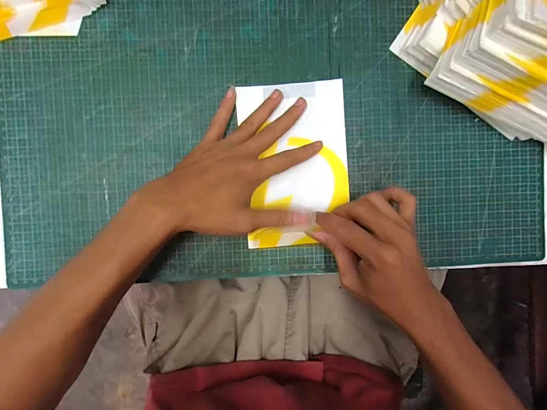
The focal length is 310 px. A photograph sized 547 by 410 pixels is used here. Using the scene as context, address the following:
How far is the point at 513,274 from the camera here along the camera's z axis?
113.8 cm

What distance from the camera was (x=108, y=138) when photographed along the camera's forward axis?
1.080 ft

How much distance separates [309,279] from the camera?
462 millimetres

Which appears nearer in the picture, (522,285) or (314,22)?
(314,22)

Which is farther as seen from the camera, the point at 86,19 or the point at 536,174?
the point at 536,174

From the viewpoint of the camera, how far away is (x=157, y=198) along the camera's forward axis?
0.259 metres

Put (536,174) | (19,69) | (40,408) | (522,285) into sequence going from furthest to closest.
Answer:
1. (522,285)
2. (536,174)
3. (19,69)
4. (40,408)

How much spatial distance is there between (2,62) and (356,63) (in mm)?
366

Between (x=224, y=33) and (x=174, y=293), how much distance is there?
327 mm

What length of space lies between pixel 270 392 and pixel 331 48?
36.8cm

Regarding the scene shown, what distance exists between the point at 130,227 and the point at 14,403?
6.46 inches

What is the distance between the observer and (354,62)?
0.340m

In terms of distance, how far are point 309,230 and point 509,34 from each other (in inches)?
9.33

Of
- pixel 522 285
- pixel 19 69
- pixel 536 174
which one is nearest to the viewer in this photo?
pixel 19 69

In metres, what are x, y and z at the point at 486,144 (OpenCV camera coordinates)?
(0.240, -0.068, 0.354)

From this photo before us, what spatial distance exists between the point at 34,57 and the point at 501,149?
0.514 meters

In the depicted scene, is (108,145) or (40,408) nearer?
(40,408)

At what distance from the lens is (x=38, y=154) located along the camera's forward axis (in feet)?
1.071

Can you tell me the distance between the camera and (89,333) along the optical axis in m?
0.278

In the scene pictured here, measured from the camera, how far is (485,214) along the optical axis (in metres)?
0.355

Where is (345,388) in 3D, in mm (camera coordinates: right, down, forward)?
(88, 225, 384)

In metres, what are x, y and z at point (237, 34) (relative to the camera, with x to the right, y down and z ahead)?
(-0.038, -0.180, 0.332)

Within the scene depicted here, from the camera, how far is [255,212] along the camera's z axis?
10.93 inches
